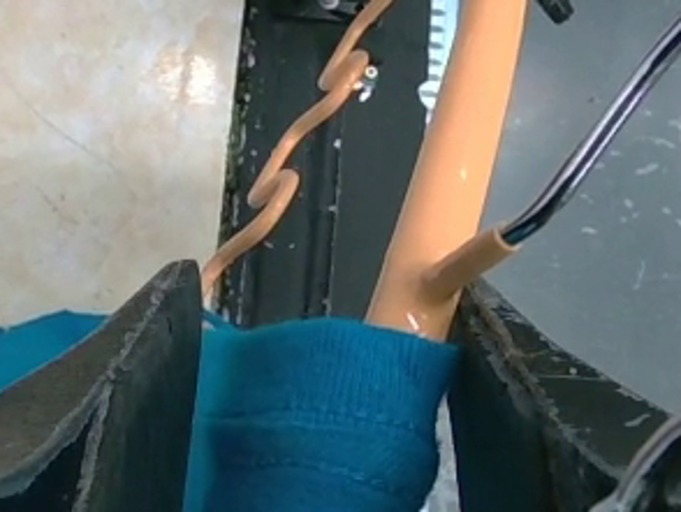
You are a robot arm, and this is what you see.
Question: The point at x=459, y=274 — depth (m)? Reply in plain English.
Answer: The z-distance from the camera to the point at x=459, y=274 is 0.13 m.

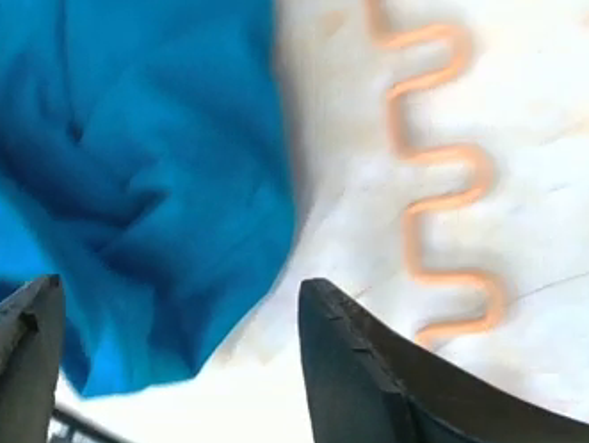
Question: The point at x=536, y=184 — depth (m)? Reply in plain English.
Answer: The z-distance from the camera to the point at x=536, y=184 is 0.27 m.

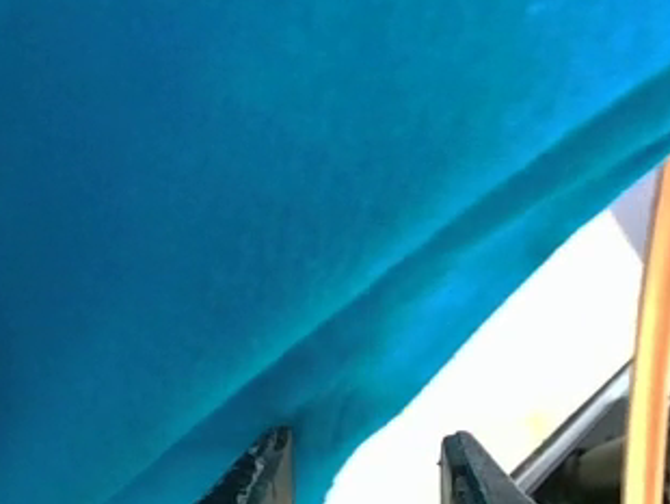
Question: The point at x=50, y=431 — depth (m)? Reply in plain English.
Answer: The z-distance from the camera to the point at x=50, y=431 is 0.13 m.

